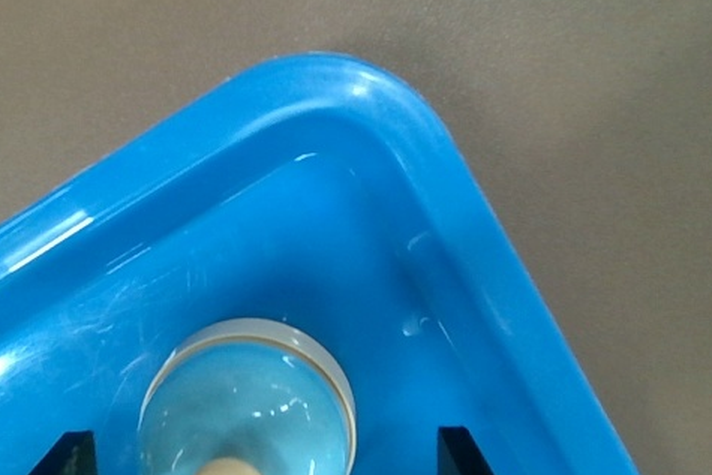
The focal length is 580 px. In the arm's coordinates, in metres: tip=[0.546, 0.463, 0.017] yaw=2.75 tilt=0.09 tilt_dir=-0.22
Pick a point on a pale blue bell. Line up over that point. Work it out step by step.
Pale blue bell: at (249, 433)
Going straight down, the gripper lands at: (266, 439)
Offset right in the picture ≈ -0.001 m
Offset up in the picture ≈ 0.011 m
Picture right, in the arm's axes = (cos(yaw), sin(yaw)) = (cos(2.75), sin(2.75)) = (-0.924, 0.382)
Picture up, in the arm's axes = (-sin(yaw), cos(yaw)) = (-0.382, -0.924)
Move = offset right · picture right + offset up · picture up = -0.001 · (-0.924, 0.382) + 0.011 · (-0.382, -0.924) = (-0.003, -0.011) m
Target = tip + move = (0.546, 0.463) + (-0.003, -0.011) = (0.543, 0.452) m
Distance to move = √((-0.003)² + (-0.011)²) = 0.011 m
Lined up before moving (within 0.02 m)? 0.011 < 0.02, so yes
